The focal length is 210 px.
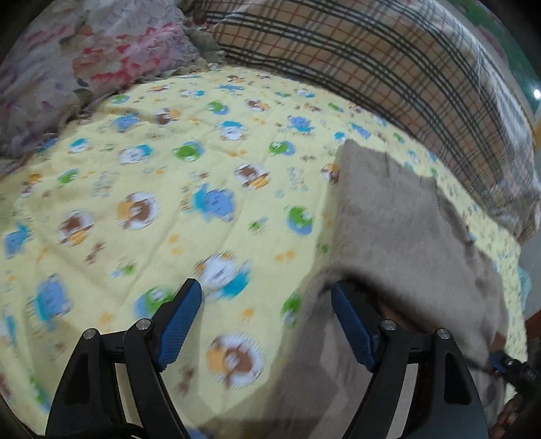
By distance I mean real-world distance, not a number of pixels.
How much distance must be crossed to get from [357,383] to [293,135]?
245 mm

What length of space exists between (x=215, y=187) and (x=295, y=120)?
146mm

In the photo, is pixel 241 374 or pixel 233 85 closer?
pixel 241 374

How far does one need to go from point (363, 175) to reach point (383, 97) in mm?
239

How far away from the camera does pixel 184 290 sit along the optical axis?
0.322 feet

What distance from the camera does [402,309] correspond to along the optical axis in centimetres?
11.7

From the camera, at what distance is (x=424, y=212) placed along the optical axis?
0.649ft

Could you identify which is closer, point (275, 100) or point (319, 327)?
point (319, 327)

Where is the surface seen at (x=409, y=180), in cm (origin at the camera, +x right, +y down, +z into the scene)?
(19.2, -6.2, 22.6)

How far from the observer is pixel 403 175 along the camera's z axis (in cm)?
22.8

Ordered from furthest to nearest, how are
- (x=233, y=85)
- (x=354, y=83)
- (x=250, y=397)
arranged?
(x=354, y=83) → (x=233, y=85) → (x=250, y=397)

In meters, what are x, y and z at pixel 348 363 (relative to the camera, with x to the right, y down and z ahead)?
(0.054, 0.090, 0.108)

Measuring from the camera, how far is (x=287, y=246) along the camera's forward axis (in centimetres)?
15.7

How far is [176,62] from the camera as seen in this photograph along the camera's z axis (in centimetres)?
23.6

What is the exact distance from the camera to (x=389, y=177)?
21.1 cm

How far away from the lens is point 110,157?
152 millimetres

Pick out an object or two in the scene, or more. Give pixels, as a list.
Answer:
- plaid pillow [405,68]
- floral quilt [84,60]

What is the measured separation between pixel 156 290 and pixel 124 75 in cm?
27.7
